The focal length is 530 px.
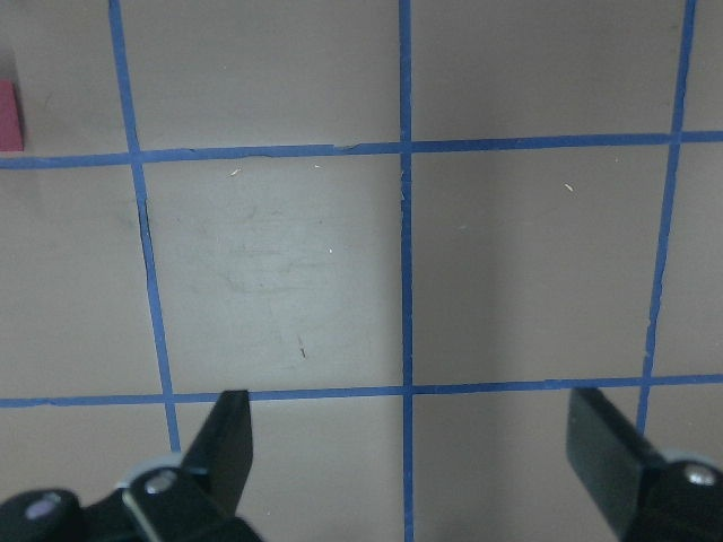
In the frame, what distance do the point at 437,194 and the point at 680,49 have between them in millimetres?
239

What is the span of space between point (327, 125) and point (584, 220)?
251 mm

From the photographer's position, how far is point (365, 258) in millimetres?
495

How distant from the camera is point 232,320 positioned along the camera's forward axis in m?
0.510

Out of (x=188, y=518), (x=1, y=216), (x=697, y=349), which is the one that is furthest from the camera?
(x=697, y=349)

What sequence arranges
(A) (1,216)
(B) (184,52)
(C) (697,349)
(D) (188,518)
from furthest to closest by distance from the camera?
(C) (697,349) > (A) (1,216) > (B) (184,52) > (D) (188,518)

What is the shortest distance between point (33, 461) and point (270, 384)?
0.265 meters

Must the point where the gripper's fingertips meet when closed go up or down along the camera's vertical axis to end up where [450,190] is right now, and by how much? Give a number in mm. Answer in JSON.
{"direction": "up", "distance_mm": 111}

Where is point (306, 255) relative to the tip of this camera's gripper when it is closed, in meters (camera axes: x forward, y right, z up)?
(0.335, -0.071, 0.051)

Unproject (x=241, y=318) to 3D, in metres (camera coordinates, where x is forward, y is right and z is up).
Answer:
(0.509, -0.125, -0.048)

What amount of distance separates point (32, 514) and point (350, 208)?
407mm

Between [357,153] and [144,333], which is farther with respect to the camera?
[144,333]

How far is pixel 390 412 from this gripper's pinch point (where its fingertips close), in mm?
392

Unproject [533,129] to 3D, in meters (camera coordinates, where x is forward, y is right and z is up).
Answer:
(0.466, 0.144, 0.124)

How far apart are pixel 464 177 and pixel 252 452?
37.6 centimetres

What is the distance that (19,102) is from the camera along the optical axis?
455 millimetres

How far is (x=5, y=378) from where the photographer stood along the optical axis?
0.522 metres

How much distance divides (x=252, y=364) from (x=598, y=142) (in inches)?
15.09

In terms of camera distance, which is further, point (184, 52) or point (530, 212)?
point (530, 212)

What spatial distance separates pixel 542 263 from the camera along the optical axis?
0.498 meters

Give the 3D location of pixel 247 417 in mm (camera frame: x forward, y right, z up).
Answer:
(141, -33, -39)

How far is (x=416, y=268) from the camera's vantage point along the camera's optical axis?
49.8 centimetres

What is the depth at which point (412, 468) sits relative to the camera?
55.4 centimetres

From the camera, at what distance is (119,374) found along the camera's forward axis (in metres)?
0.523

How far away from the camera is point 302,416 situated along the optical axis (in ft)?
1.760

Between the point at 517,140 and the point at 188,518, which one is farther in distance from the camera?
the point at 517,140

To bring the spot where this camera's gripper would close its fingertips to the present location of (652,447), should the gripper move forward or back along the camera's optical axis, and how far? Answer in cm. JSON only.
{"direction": "back", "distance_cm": 4.8}
